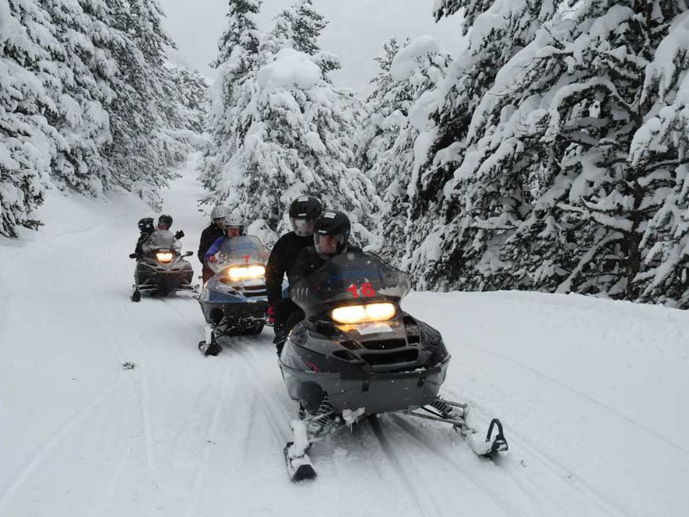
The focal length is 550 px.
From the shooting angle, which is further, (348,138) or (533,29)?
(348,138)

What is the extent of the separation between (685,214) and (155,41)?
30.9 meters

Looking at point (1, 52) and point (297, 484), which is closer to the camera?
point (297, 484)

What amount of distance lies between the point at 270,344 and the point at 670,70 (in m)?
6.45

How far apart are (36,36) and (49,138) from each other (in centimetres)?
762

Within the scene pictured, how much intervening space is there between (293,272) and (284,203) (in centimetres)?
1377

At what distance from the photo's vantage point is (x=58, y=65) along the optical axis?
72.7 feet

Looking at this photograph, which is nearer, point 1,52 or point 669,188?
point 669,188

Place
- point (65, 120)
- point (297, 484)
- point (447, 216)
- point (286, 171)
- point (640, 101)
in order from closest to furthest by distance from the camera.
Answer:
point (297, 484)
point (640, 101)
point (447, 216)
point (286, 171)
point (65, 120)

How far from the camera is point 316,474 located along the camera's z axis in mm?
3797

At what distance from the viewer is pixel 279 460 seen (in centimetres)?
413

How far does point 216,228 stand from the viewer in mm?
10244

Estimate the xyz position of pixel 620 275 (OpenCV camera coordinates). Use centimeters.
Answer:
(485, 30, 975)

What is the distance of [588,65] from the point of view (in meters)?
8.12

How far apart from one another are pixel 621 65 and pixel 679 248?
2959mm

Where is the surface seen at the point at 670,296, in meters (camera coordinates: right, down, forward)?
(4.71, 0.55, 8.02)

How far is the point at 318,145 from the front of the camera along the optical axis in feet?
58.5

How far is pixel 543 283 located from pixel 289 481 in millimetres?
7513

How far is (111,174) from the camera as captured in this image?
96.6ft

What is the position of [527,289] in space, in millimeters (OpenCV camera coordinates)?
(3606, 608, 10874)

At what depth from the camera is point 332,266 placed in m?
4.49

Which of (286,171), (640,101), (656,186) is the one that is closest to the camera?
(640,101)

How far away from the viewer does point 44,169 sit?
41.7ft
